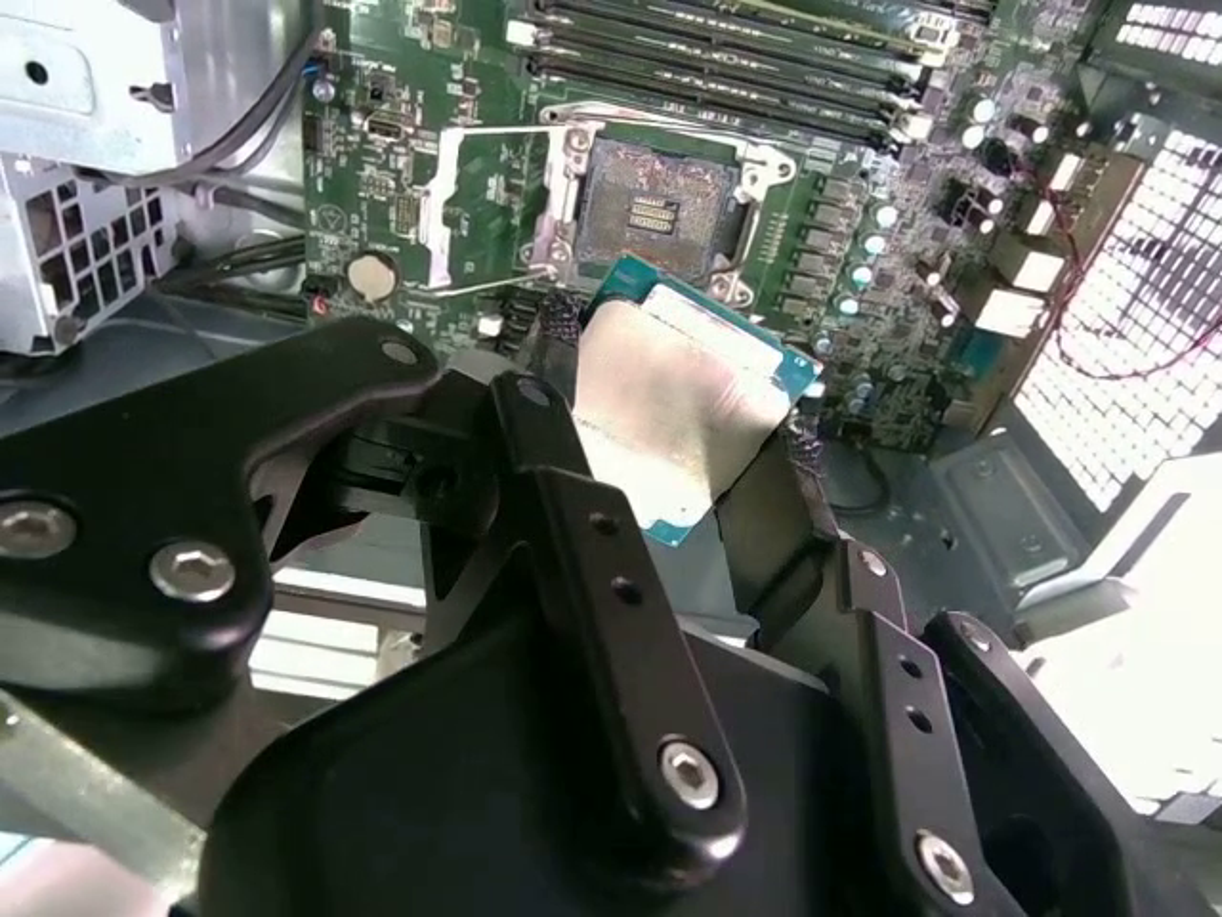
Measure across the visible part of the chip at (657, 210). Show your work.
Actual size ≈ 6.2 cm
Edges: (584, 199), (733, 223)
Size in pixels = √((733 - 584)² + (223 - 199)²) = 151 px
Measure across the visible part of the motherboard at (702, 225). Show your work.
Actual size ≈ 29.5 cm
Edges: (310, 225), (1032, 225)
Size in pixels = 1032 - 310 = 722 px
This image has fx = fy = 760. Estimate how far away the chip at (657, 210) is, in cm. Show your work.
Depth = focal length × actual size / size in pixels = 760 × 6.2 / 151 = 31.2 cm
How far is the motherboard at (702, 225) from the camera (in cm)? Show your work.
Depth = focal length × actual size / size in pixels = 760 × 29.5 / 722 = 31.1 cm
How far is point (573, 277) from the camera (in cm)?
32.8
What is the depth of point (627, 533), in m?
0.087
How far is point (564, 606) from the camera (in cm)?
7.5
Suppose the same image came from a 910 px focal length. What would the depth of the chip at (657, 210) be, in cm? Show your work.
Depth = focal length × actual size / size in pixels = 910 × 6.2 / 151 = 37.4 cm
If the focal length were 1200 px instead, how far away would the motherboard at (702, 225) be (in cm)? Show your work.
Depth = focal length × actual size / size in pixels = 1200 × 29.5 / 722 = 49.0 cm
